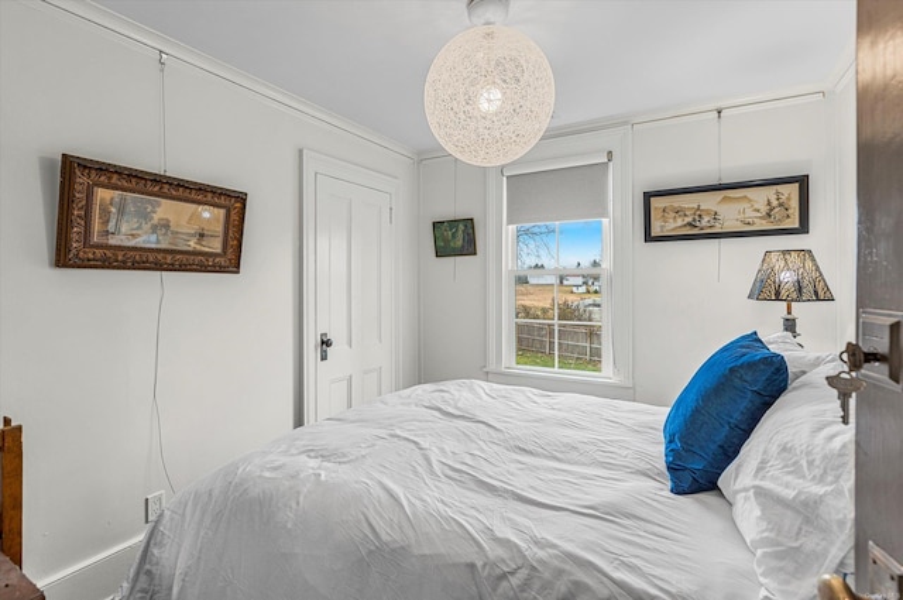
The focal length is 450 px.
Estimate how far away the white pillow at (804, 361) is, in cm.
139.5
